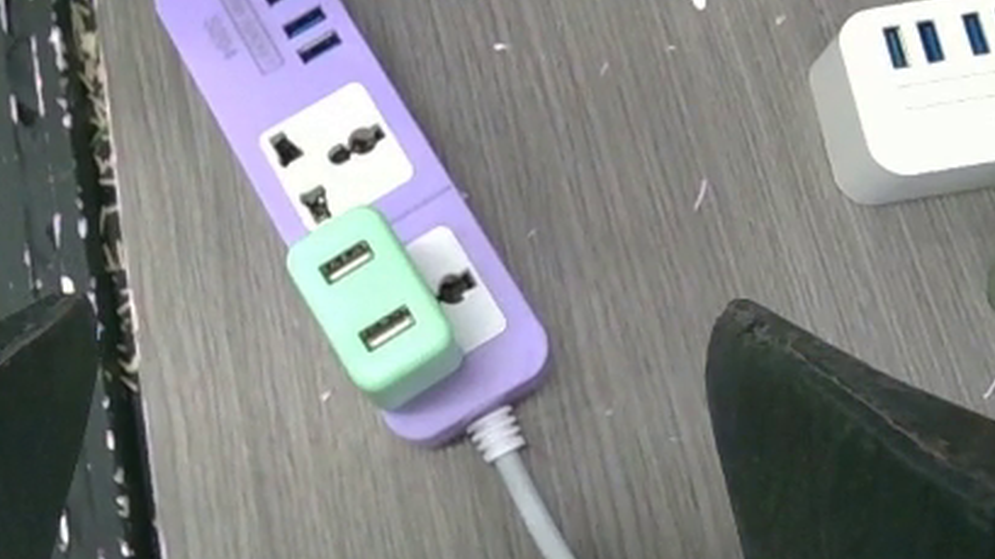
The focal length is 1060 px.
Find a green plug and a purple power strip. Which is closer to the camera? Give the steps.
Green plug: at (363, 290), depth ~ 23.7 cm
Purple power strip: at (322, 132), depth ~ 29.7 cm
Compare the depths: 23.7 < 29.7
Closer to the camera: green plug
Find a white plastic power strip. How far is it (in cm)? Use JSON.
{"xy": [952, 120], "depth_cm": 27.8}
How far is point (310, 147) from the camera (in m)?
0.296
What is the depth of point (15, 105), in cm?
34.4
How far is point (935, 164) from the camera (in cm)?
27.6
